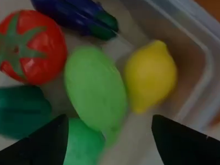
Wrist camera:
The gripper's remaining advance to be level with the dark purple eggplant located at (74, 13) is 4.8 cm.
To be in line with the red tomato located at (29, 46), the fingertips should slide 5.3 cm to the left.
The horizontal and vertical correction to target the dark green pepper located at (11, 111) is 6.6 cm to the left and 0.3 cm up.
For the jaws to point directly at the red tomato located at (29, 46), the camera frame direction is up.
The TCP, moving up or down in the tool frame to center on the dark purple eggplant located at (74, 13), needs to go 6.6 cm up.
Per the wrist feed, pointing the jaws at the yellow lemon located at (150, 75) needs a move up.
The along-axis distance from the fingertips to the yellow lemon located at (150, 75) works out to 3.5 cm.
